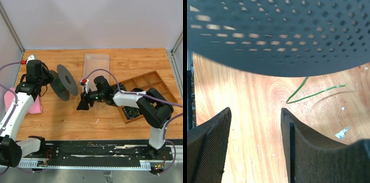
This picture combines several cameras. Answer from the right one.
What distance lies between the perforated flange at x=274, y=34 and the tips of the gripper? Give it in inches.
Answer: 3.7 inches
